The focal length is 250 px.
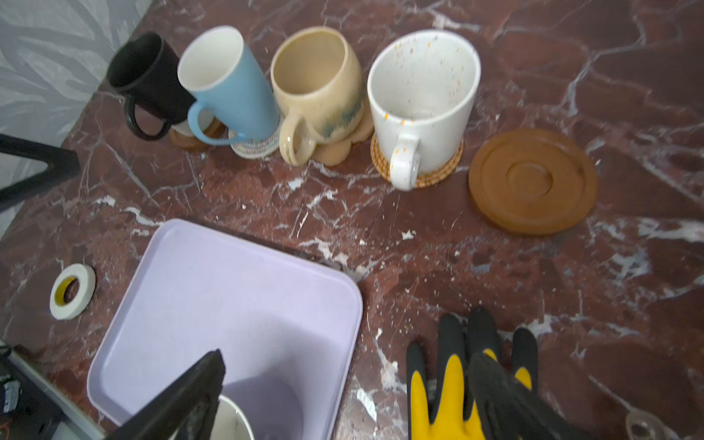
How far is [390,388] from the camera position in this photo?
23.2cm

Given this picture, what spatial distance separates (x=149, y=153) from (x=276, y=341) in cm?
38.0

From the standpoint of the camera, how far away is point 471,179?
0.859 feet

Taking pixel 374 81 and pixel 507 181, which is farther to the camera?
pixel 507 181

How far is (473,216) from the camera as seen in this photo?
0.260m

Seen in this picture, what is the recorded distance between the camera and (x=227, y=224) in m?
0.338

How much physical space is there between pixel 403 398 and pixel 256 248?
0.216 m

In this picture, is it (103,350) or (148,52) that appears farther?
(148,52)

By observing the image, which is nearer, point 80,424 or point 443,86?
point 443,86

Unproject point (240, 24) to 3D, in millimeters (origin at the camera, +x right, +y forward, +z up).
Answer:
(-195, 476, 355)

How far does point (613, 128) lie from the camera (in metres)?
0.251

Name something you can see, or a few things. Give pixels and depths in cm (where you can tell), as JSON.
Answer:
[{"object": "white speckled cup", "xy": [422, 103], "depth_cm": 28.2}, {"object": "light blue cup", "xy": [228, 84], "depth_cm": 26.6}, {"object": "beige cup", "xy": [320, 87]}, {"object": "black cup", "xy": [145, 72]}, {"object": "amber-brown coaster", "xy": [534, 179], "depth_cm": 24.9}]

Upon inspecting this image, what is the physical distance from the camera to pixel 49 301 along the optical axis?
379 millimetres

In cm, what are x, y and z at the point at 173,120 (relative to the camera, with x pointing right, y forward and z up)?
(-24.1, 35.4, 13.6)

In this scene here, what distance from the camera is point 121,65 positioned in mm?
333

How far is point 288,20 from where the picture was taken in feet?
1.445

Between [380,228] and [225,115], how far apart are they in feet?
0.731

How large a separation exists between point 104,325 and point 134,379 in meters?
0.095
